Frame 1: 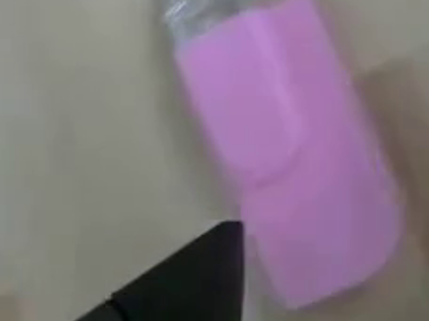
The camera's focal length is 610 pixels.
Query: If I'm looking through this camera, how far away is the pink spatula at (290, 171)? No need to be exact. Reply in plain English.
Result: The estimated depth of the pink spatula at (290, 171) from the camera is 12 centimeters.
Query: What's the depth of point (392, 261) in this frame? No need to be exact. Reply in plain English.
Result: The camera sees point (392, 261) at a depth of 12 centimeters.
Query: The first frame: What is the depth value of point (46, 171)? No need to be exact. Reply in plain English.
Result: Point (46, 171) has a depth from the camera of 15 centimeters.
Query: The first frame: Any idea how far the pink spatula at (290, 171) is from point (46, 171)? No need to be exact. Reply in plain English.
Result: A string stretched from the pink spatula at (290, 171) to point (46, 171) would measure 6 centimeters.
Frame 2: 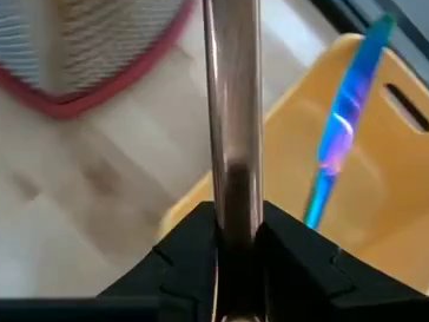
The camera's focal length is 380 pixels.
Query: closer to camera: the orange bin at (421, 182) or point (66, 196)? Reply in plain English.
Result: Weighing the orange bin at (421, 182) against point (66, 196) for camera distance, the nearer is point (66, 196).
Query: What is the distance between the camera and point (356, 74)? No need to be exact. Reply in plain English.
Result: In camera coordinates, point (356, 74) has a depth of 25 centimeters.
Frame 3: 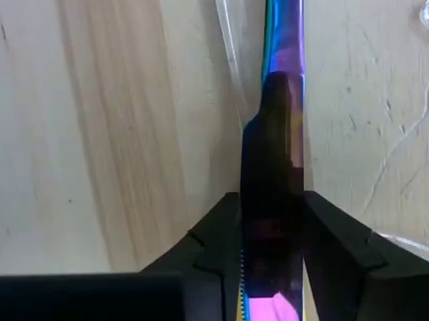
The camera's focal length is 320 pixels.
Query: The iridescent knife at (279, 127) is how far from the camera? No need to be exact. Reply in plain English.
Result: The camera is separated from the iridescent knife at (279, 127) by 9 centimeters.
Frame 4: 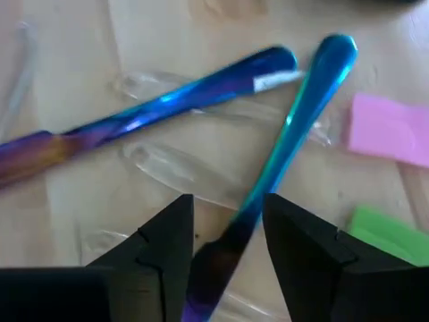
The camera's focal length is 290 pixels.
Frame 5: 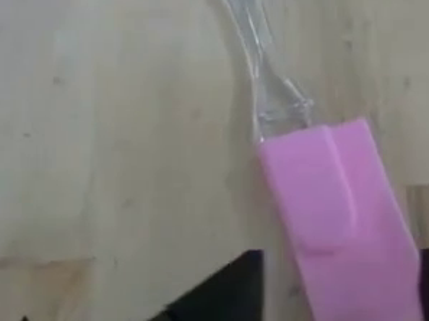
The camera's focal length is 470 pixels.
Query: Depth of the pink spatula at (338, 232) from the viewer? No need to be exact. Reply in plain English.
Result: The pink spatula at (338, 232) has a depth from the camera of 12 centimeters.
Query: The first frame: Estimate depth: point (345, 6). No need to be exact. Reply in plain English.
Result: Measured from the camera, point (345, 6) is 13 centimeters away.
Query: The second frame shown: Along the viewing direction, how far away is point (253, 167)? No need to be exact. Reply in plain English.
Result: The camera sees point (253, 167) at a depth of 9 centimeters.
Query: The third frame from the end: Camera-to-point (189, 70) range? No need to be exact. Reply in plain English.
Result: The camera sees point (189, 70) at a depth of 9 centimeters.
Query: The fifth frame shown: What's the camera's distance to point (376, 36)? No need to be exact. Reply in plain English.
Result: Measured from the camera, point (376, 36) is 15 centimeters away.
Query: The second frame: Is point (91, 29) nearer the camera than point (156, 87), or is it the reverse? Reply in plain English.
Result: In the comparison between point (91, 29) and point (156, 87), the closer to the camera is point (91, 29).
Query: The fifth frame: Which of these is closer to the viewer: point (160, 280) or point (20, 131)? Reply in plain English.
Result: Between point (160, 280) and point (20, 131), the one closer to the camera is point (160, 280).
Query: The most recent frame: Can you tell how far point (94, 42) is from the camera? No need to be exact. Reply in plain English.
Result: Point (94, 42) lies at roughly 16 centimeters from the camera.
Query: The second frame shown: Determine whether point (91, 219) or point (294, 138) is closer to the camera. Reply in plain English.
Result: Of point (91, 219) and point (294, 138), the one in front from the camera's view is point (91, 219).
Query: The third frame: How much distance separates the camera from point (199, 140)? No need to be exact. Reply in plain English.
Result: Point (199, 140) sits 10 centimeters from the camera.
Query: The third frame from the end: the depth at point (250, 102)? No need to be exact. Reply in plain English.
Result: Point (250, 102) appears at a camera distance of 9 centimeters.
